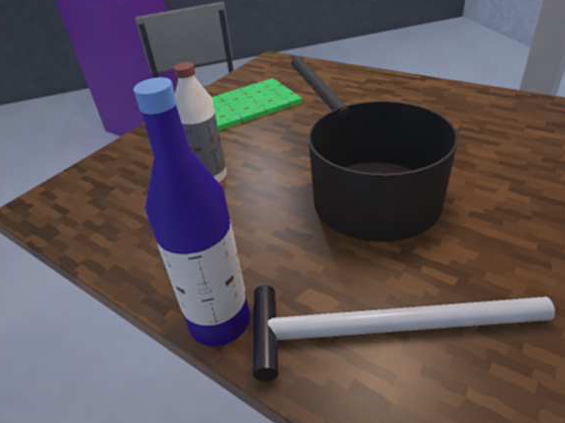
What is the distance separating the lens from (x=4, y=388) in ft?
5.05

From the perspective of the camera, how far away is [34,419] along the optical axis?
1.44 metres

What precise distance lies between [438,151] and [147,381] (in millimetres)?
1297

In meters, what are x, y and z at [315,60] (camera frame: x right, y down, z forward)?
(0.084, -0.392, 1.143)

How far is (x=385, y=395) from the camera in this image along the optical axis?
44.7 centimetres

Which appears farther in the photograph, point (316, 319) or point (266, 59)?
point (266, 59)

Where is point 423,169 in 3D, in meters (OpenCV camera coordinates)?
(0.171, -0.051, 0.541)

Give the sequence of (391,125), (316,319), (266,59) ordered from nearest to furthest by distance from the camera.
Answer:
(316,319)
(391,125)
(266,59)

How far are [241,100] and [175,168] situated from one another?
63.8 cm

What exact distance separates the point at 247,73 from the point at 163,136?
0.82 meters

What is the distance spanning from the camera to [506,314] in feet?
1.59

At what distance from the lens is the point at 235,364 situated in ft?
1.60

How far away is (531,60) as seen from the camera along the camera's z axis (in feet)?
5.34

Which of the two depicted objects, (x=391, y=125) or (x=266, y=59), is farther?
(x=266, y=59)

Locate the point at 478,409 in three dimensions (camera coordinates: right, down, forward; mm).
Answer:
(187, 189, 430)

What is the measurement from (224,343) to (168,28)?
192.4 cm

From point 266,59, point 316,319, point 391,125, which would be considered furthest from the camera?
point 266,59

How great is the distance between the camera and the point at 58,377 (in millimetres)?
1559

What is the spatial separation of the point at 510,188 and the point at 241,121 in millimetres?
513

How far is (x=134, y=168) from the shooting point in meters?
0.82

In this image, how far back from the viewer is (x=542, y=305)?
1.592 feet

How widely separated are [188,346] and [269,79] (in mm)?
723
